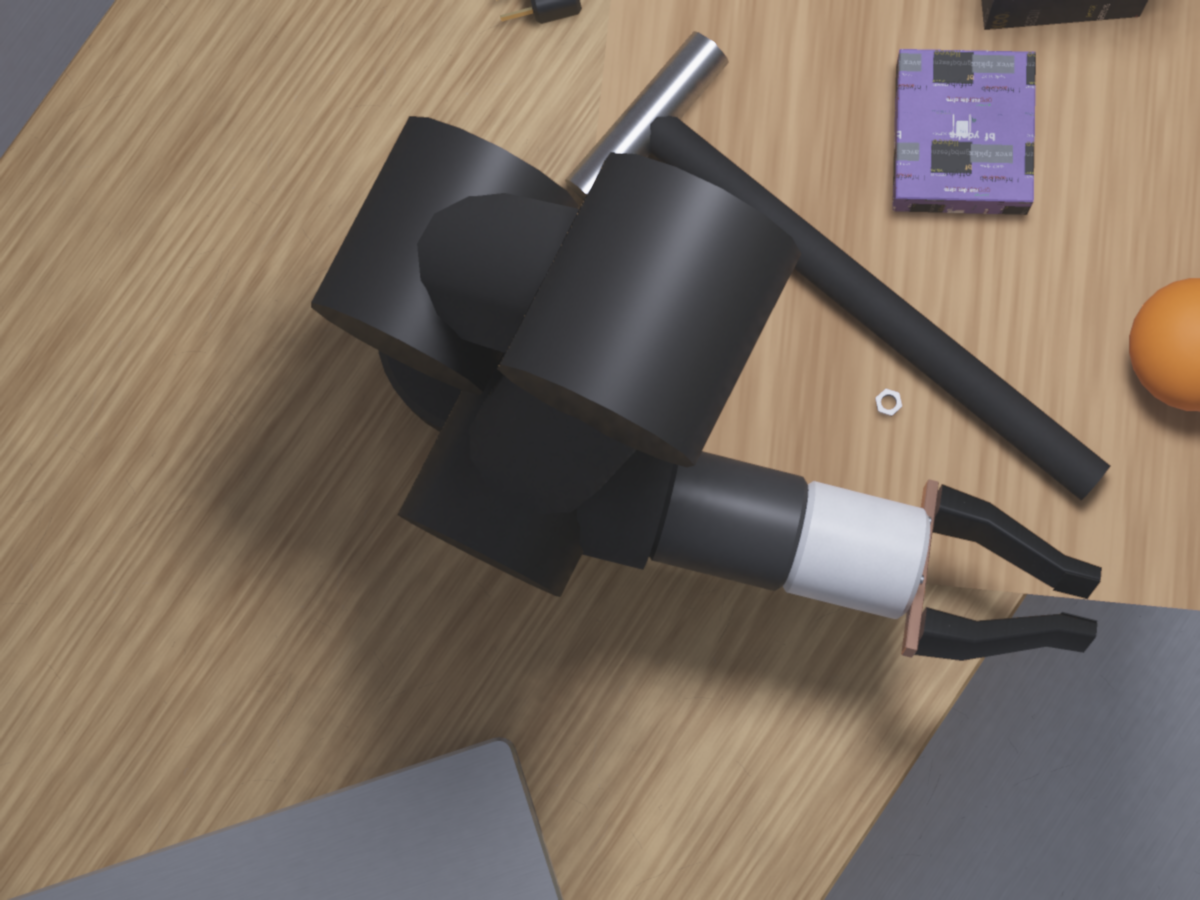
Input: What depth would a depth sensor at the camera report for the box at (964, 131)?
Output: 1.21 m
Input: distance camera the spot at pixel (728, 539)
Output: 1.09 m
Input: Depth estimate for the nut at (894, 396), please.
Output: 1.22 m
Input: How far is the spot at pixel (912, 555) from me, looking through this camera?
Output: 1.09 m
Input: distance from camera to the hammer at (835, 266)?
Output: 1.21 m
